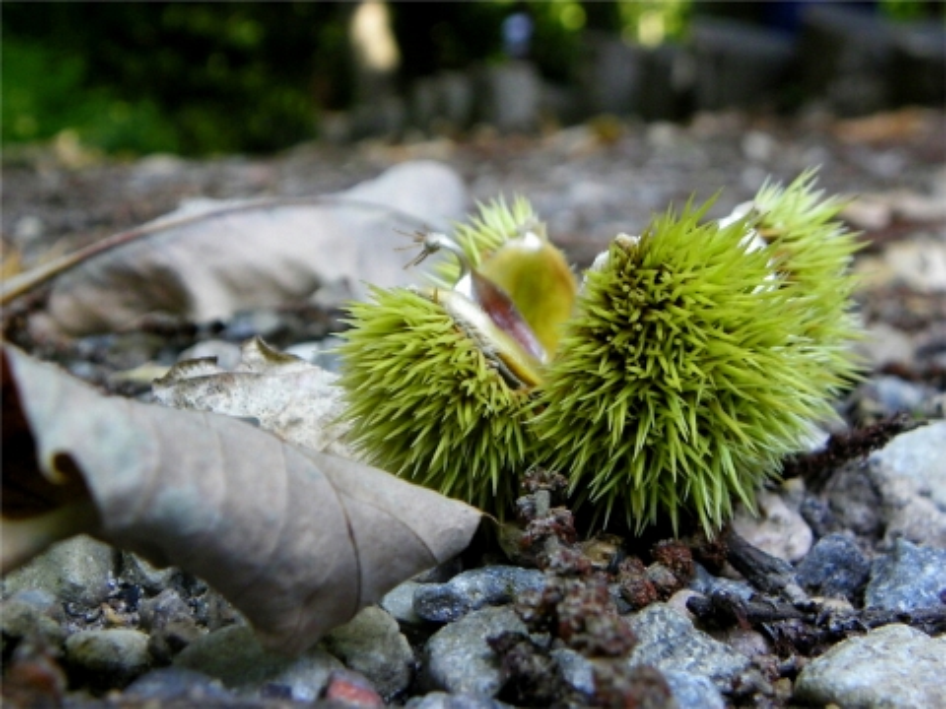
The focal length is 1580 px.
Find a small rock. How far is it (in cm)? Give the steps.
Pixel: (257, 664)
Endpoints: (182, 650), (343, 668)
Span in pixels = sqrt((343 - 182)^2 + (668 - 650)^2) = 162 px
Real span ≈ 1.7 cm
Depth = focal length * real span / span in pixels = 1580 * 1.7 / 162 = 16.6 cm
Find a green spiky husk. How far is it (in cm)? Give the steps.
Pixel: (696, 367)
Endpoints: (574, 489), (834, 225)
Span in pixels = sqrt((834 - 574)^2 + (489 - 225)^2) = 371 px
Real span ≈ 4.4 cm
Depth = focal length * real span / span in pixels = 1580 * 4.4 / 371 = 18.7 cm
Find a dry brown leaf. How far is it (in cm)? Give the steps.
Pixel: (257, 253)
Endpoints: (4, 288), (466, 197)
Span in pixels = sqrt((466 - 4)^2 + (288 - 197)^2) = 471 px
Real span ≈ 8.3 cm
Depth = focal length * real span / span in pixels = 1580 * 8.3 / 471 = 27.8 cm
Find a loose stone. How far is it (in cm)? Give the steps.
Pixel: (473, 591)
Endpoints: (414, 607), (542, 576)
Span in pixels = sqrt((542 - 414)^2 + (607 - 576)^2) = 132 px
Real span ≈ 1.5 cm
Depth = focal length * real span / span in pixels = 1580 * 1.5 / 132 = 18.0 cm
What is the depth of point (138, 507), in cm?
15.1
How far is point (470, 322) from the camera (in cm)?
19.4
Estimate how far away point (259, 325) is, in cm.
28.4
